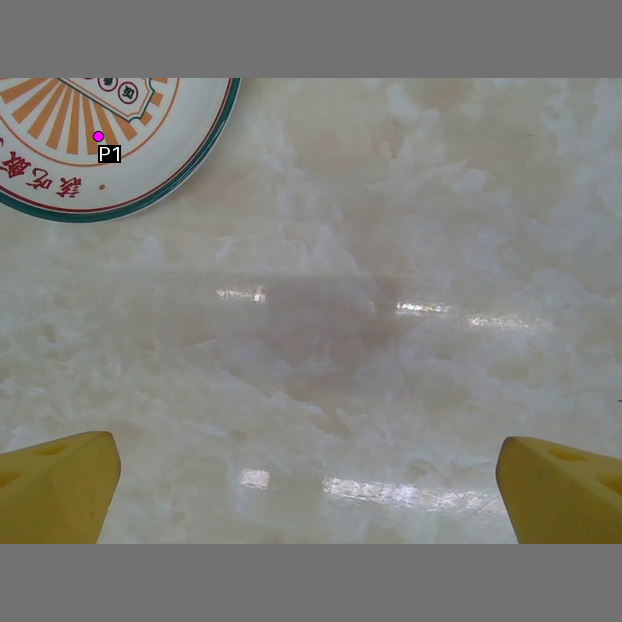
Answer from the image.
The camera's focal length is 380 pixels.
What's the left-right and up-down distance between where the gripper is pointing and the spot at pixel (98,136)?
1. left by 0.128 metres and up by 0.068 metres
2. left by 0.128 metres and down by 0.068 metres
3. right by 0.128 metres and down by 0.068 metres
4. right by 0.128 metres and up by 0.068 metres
1.

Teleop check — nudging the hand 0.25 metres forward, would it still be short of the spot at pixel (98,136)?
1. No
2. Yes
1.

